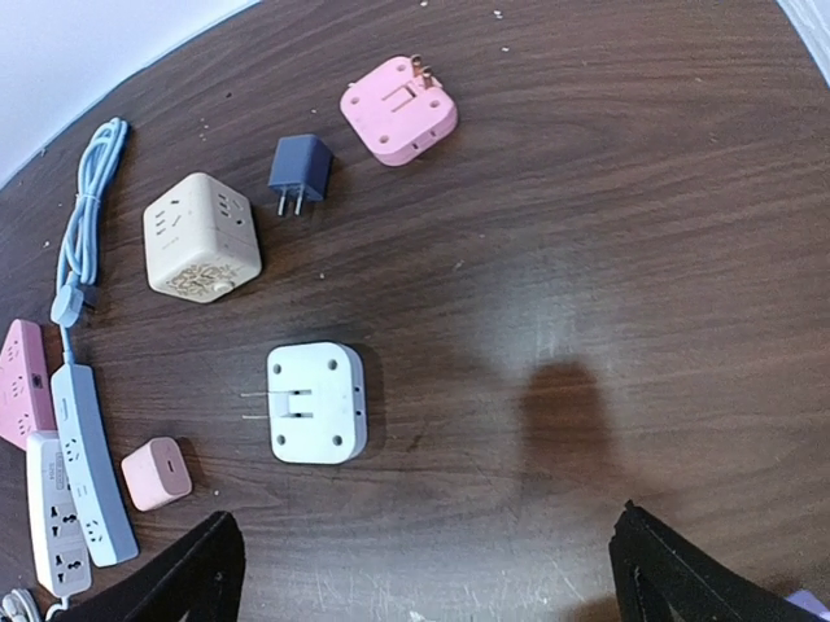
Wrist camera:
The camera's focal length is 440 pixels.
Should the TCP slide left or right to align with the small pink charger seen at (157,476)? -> The small pink charger seen at (157,476)? left.
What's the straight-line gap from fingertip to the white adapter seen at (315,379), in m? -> 0.149m away.
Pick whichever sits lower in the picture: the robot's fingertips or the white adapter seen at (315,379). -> In the picture, the robot's fingertips appear lower than the white adapter seen at (315,379).
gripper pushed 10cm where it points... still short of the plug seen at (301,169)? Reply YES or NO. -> YES.
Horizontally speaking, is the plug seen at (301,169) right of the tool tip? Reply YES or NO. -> NO.
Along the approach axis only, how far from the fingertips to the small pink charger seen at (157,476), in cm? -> About 11.2cm along the axis.
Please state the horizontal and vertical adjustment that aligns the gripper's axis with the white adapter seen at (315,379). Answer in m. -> It's 0.058m left and 0.039m down in the gripper's frame.
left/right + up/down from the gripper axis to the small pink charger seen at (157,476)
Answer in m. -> The gripper should go 0.175m left and 0.110m down.
